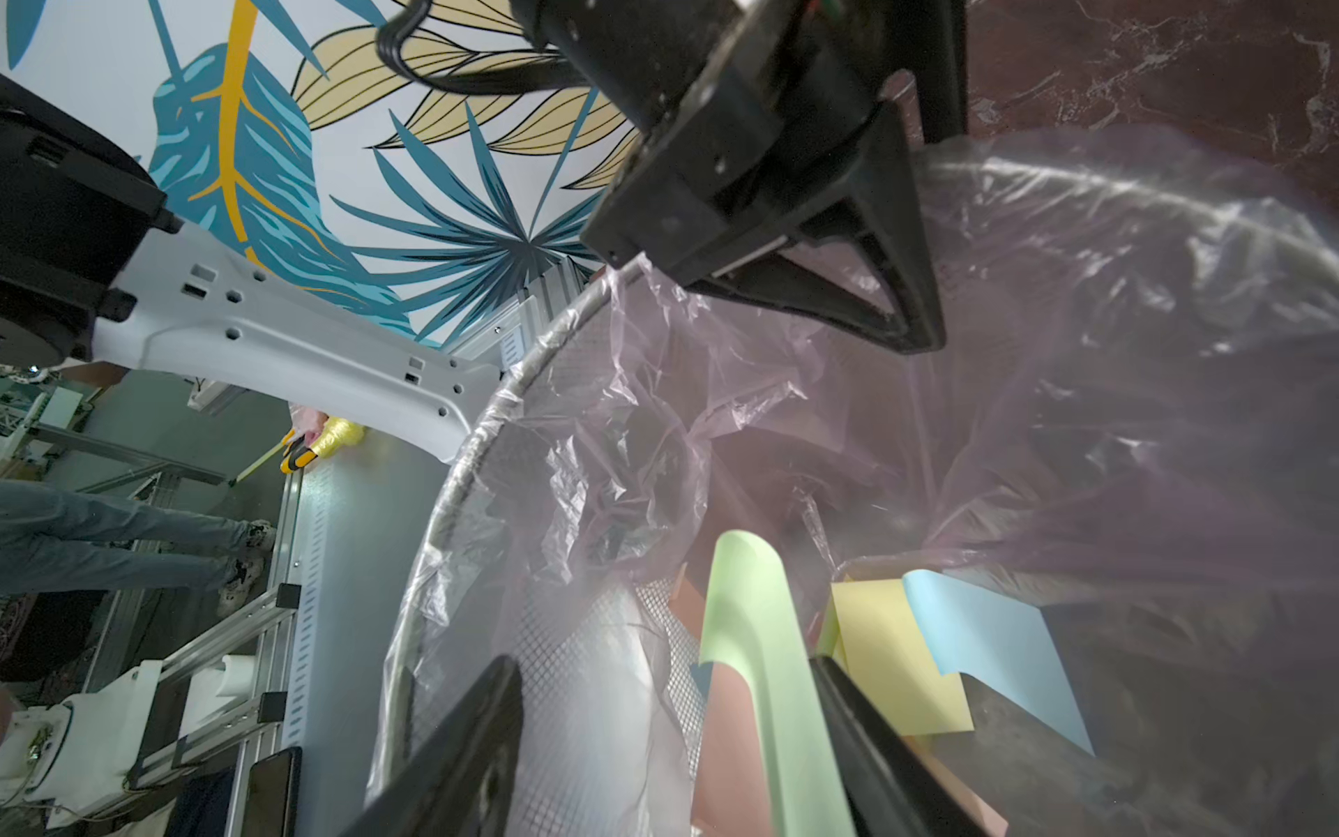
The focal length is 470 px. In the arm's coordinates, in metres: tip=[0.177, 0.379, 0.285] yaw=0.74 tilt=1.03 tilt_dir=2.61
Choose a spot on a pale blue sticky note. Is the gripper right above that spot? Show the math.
Pale blue sticky note: pixel (987, 635)
Going straight down, the gripper lands at: (842, 684)
Error right in the picture ≈ 0.078 m
Error up in the picture ≈ 0.018 m
Picture right, in the arm's axes = (cos(yaw), sin(yaw)) = (cos(0.74), sin(0.74)) = (0.738, 0.674)
Picture up, in the arm's axes = (-sin(yaw), cos(yaw)) = (-0.674, 0.738)
Move = error right × picture right + error up × picture up = 0.078 × (0.738, 0.674) + 0.018 × (-0.674, 0.738) = (0.045, 0.066) m
Goal = tip + move = (0.177, 0.379) + (0.045, 0.066) = (0.222, 0.445) m
Length of the move = √(0.045² + 0.066²) = 0.080 m
Lined up (within 0.02 m)? 0.080 ≥ 0.02, so no
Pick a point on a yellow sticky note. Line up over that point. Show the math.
Yellow sticky note: pixel (918, 699)
Going straight down, the gripper lands at: (842, 684)
Error right in the picture ≈ 0.045 m
Error up in the picture ≈ -0.006 m
Picture right, in the arm's axes = (cos(yaw), sin(yaw)) = (cos(0.74), sin(0.74)) = (0.738, 0.674)
Picture up, in the arm's axes = (-sin(yaw), cos(yaw)) = (-0.674, 0.738)
Move = error right × picture right + error up × picture up = 0.045 × (0.738, 0.674) + (-0.006) × (-0.674, 0.738) = (0.037, 0.026) m
Goal = tip + move = (0.177, 0.379) + (0.037, 0.026) = (0.214, 0.405) m
Length of the move = √(0.037² + 0.026²) = 0.045 m
Already lined up (within 0.02 m)? 0.045 ≥ 0.02, so no
